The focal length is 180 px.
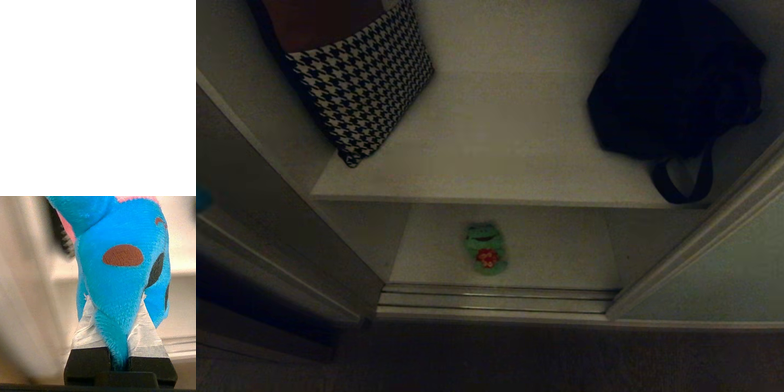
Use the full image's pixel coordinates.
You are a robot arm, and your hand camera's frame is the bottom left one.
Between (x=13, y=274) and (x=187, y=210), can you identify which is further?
(x=187, y=210)

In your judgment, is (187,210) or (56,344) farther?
(187,210)

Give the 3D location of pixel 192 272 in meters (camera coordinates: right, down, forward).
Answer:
(0.285, -0.064, 0.535)

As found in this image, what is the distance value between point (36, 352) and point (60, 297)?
7.84 inches

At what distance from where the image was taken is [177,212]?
80.6 centimetres

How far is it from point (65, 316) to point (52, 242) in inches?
9.47

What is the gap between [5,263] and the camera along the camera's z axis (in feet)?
1.107

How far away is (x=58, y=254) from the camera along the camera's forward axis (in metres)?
0.560

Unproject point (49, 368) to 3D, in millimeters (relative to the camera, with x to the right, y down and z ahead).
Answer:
(-196, 300, 706)

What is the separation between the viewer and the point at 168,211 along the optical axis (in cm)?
80.8

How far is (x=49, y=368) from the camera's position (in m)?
0.710

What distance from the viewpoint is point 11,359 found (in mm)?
588

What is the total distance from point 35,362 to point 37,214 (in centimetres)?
50.0

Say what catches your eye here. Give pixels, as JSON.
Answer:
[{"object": "teal-blue plush toy", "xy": [122, 277]}]

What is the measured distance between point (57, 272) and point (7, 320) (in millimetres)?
183

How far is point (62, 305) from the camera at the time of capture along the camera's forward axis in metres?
0.587

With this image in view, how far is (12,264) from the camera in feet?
1.145
